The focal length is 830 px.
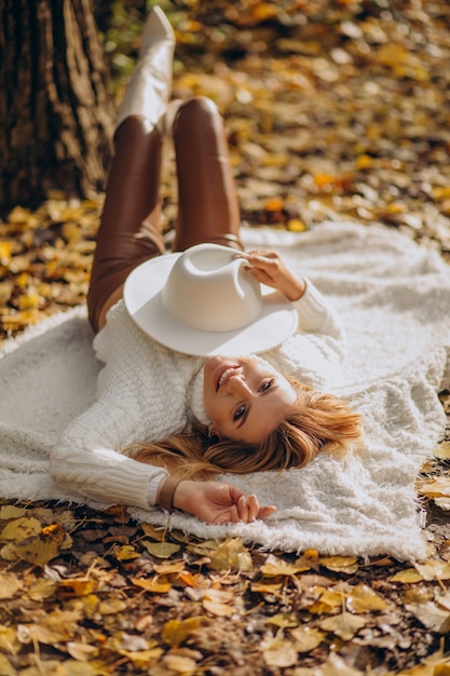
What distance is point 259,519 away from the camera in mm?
2627

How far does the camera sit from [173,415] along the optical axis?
2.94 meters

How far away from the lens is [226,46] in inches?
254

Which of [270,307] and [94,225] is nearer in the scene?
[270,307]

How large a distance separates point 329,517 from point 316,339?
87 centimetres

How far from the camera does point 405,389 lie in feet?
10.7

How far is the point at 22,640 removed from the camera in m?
2.15

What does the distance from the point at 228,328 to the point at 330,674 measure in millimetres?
1328

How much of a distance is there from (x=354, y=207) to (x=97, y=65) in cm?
167

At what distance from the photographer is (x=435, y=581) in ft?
7.97

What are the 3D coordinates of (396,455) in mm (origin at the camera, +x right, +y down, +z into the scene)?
(604, 412, 2910)

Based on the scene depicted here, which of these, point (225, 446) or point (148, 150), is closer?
point (225, 446)

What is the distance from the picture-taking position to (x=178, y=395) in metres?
2.96

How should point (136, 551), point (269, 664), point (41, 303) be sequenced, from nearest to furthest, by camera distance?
point (269, 664) → point (136, 551) → point (41, 303)

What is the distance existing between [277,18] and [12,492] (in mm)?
5190

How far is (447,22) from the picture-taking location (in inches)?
284

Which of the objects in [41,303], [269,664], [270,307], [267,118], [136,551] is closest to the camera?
[269,664]

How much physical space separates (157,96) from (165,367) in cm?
160

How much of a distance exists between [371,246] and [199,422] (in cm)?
184

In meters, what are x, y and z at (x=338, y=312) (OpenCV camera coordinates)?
(0.54, -0.12, 3.93)

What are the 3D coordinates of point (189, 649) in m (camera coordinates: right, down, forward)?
(-0.09, 0.81, 2.16)

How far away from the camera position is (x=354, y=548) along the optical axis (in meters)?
2.52
